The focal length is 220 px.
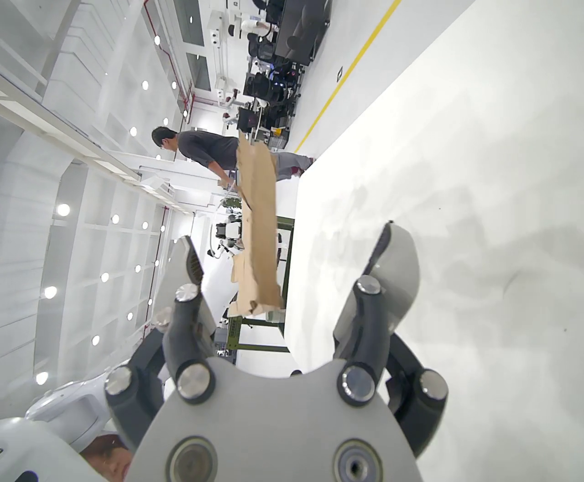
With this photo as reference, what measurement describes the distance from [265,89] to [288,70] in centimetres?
42.1

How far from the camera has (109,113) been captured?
13.507ft

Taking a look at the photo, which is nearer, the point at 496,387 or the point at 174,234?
the point at 496,387

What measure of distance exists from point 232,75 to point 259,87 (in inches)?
120.83

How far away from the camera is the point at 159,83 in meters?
5.38

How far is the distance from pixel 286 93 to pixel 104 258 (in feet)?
16.55

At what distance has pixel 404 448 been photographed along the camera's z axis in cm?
4.4

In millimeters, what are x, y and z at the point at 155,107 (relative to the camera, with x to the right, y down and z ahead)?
(-3460, -3158, 5441)

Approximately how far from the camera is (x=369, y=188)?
37.2 cm

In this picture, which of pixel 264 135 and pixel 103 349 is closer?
pixel 264 135

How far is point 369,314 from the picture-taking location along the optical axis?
0.239 feet

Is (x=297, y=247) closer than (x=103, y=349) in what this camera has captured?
Yes

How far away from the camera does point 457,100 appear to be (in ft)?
0.72

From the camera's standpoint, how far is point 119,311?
5059 mm

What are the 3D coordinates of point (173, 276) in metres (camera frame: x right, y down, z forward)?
(-0.053, 0.022, 0.098)

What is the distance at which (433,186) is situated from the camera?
0.24 m

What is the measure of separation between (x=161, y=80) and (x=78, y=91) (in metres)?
2.52

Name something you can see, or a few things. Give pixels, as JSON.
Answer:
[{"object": "carton", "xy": [257, 218]}]
